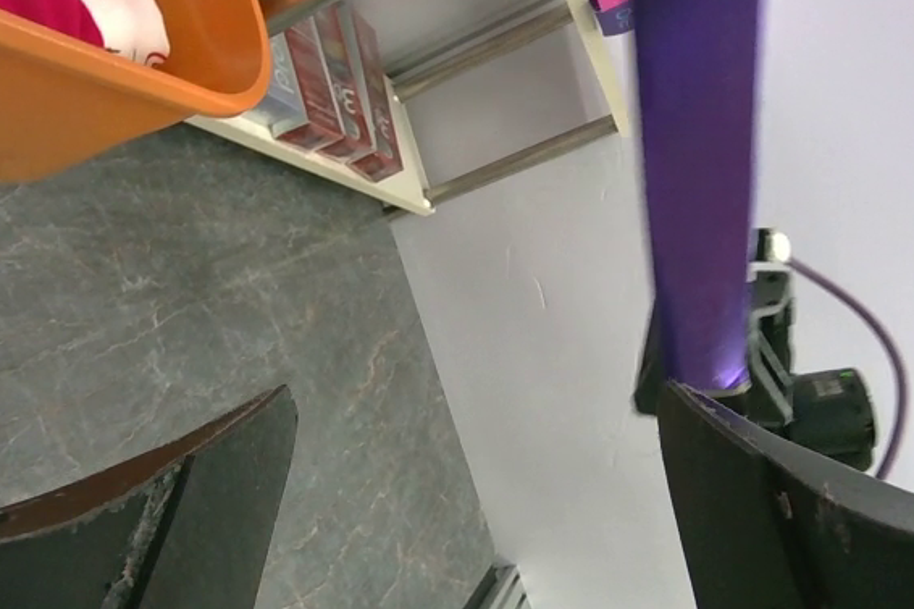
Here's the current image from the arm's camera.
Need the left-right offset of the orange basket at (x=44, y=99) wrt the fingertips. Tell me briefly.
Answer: From here, 183 mm to the left.
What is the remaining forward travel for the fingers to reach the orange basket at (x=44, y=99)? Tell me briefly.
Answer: Something like 160 mm.
